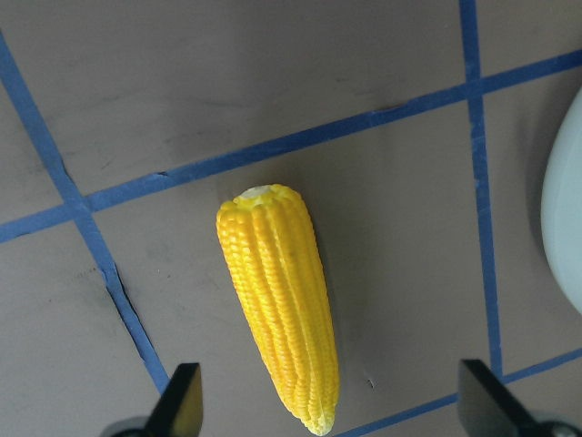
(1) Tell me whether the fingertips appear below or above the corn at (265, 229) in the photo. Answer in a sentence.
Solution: The fingertips appear below the corn at (265, 229) in the photo.
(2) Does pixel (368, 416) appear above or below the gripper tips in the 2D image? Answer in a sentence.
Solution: Pixel (368, 416) appears below the gripper tips in the 2D image.
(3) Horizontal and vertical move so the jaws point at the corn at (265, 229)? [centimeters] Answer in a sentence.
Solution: 2.6 cm to the left and 4.7 cm up should do it.
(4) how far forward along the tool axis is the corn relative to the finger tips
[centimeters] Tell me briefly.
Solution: I'd say 5.6 cm.
